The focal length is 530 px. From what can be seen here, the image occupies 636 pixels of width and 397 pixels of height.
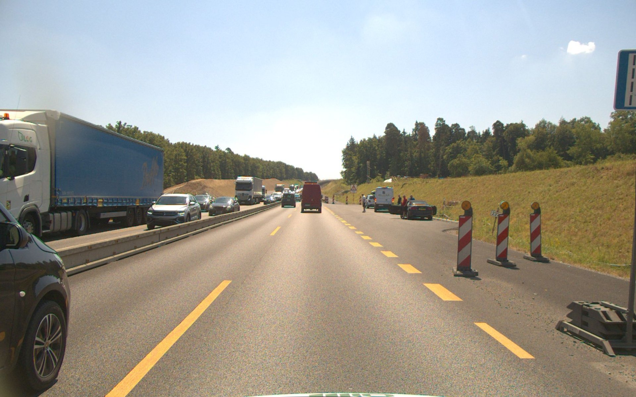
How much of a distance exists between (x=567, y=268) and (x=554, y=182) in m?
19.5

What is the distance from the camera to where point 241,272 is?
10864 millimetres

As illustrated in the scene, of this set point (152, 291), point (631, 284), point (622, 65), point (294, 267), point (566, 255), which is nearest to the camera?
point (622, 65)

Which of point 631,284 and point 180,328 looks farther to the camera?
point 631,284

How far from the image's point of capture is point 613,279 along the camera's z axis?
10.7 meters

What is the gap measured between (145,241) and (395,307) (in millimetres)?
9393

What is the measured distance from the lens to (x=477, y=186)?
4580cm

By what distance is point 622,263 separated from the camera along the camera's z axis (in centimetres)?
1327

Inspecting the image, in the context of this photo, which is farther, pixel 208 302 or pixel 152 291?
pixel 152 291

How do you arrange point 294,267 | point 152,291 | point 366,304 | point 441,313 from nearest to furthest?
1. point 441,313
2. point 366,304
3. point 152,291
4. point 294,267

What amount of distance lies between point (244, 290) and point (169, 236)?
9357 millimetres

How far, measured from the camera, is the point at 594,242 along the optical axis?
18.3m

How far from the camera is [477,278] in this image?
10484 mm

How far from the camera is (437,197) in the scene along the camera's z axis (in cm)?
5372

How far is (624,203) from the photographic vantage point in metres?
20.3

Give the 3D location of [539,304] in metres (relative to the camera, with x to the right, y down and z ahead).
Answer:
(3.23, 1.56, 8.00)

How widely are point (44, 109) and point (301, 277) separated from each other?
11832 mm

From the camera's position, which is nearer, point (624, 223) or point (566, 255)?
point (566, 255)

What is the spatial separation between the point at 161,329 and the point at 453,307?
13.2 feet

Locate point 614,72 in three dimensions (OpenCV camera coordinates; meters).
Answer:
(2.98, -1.20, 5.46)

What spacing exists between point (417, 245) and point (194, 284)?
9.82 metres

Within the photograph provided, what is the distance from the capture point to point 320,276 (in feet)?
34.4

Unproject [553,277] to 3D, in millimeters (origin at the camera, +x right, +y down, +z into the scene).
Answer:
(4626, 1585, 10762)
